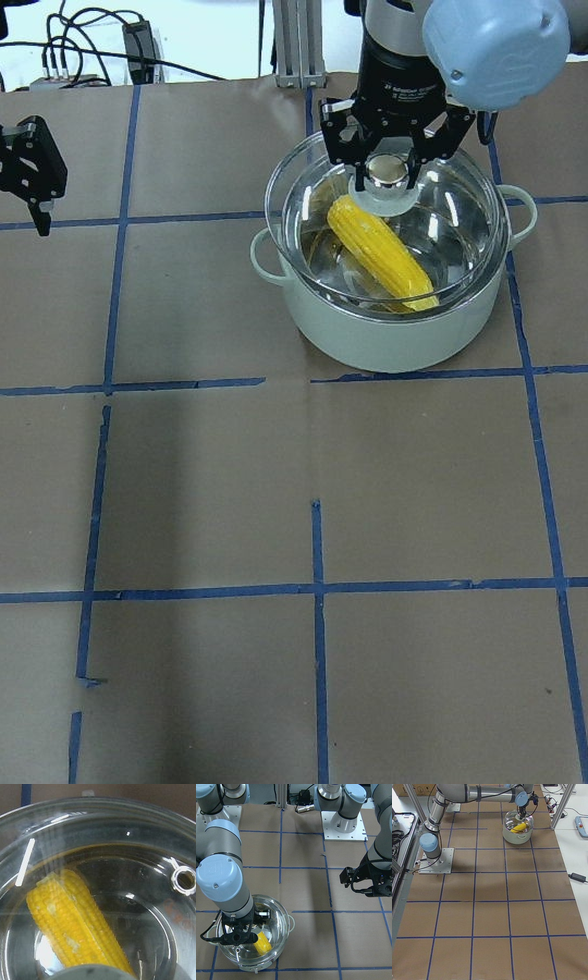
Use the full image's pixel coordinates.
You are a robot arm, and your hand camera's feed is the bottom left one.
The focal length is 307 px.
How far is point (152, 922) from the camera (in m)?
0.268
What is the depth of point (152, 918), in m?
0.267
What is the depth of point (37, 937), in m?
0.261
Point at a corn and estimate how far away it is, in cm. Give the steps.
Location: (73, 924)
Opposite edges: (51, 948), (104, 918)
Span in pixels = sqrt((104 - 51)^2 + (948 - 918)^2) = 61 px
Actual span ≈ 5.0 cm
Depth = focal length * actual span / span in pixels = 307 * 5.0 / 61 = 25.2 cm
